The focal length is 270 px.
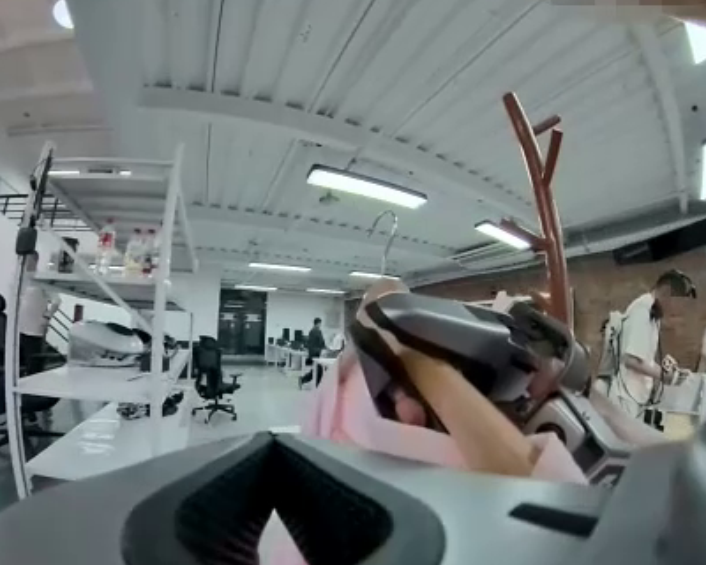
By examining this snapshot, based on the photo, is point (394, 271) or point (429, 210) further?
point (394, 271)

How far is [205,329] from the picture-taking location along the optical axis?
4.602 metres

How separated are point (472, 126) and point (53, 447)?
3572 millimetres

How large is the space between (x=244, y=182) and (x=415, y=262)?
3.599 meters

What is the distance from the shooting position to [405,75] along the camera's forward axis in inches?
65.97

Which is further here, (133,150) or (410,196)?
(410,196)

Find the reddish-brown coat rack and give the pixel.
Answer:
(542, 189)

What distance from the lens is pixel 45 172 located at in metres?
0.572

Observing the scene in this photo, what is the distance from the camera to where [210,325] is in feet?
15.308

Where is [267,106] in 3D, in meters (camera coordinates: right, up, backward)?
(-0.560, 1.332, -1.767)

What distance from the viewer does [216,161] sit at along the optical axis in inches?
93.62

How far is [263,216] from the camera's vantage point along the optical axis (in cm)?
372.0

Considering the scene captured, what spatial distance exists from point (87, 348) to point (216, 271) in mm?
4158

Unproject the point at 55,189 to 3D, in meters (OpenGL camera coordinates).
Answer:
(-1.235, 0.463, -0.684)

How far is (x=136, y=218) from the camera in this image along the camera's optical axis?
1151mm

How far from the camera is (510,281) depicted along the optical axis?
17.111 feet

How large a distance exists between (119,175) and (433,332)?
1.256 metres

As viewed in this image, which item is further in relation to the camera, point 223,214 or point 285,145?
point 223,214
